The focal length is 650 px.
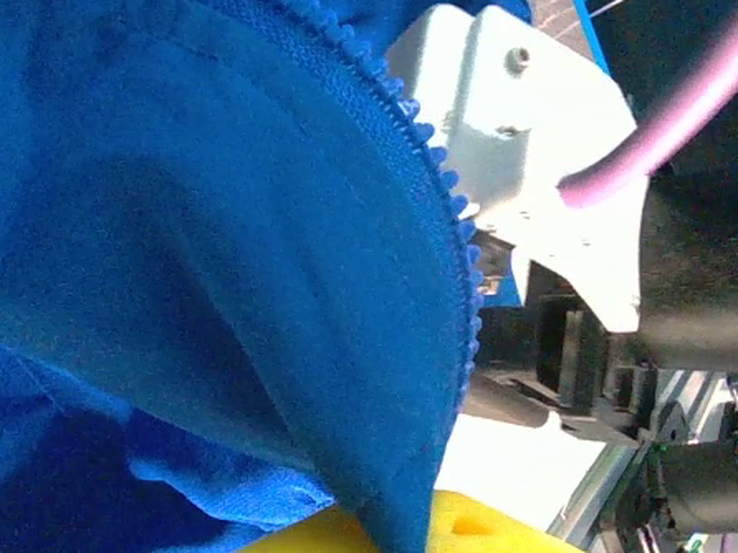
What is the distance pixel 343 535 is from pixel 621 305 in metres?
0.115

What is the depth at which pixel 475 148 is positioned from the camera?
0.130 meters

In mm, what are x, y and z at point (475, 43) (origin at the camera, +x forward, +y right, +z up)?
(133, 22, 48)

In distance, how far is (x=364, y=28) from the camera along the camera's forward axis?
274 millimetres

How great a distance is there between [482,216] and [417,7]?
0.644ft

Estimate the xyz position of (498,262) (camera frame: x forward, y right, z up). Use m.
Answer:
(0.142, 0.029, 0.003)

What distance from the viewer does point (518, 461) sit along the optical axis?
34.0 cm

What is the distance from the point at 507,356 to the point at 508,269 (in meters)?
0.037

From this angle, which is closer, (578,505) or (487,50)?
(487,50)

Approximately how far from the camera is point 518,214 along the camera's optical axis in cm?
13.1

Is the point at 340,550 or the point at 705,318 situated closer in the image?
the point at 340,550

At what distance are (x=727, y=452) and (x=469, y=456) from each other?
215 mm

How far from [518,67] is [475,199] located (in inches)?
1.24

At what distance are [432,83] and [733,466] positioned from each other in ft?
1.271

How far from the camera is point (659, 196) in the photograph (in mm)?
168

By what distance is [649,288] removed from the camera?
0.536 ft

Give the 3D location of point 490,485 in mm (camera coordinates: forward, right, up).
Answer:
(315, 61, -104)

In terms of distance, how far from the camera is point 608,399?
174 millimetres

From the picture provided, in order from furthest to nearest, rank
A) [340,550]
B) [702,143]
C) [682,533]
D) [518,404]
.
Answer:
[702,143] > [682,533] > [518,404] > [340,550]

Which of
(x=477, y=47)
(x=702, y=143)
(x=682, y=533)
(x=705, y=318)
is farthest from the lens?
(x=702, y=143)

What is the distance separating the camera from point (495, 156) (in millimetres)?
130

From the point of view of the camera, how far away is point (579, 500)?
37.8 centimetres

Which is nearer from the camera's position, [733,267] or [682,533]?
[733,267]
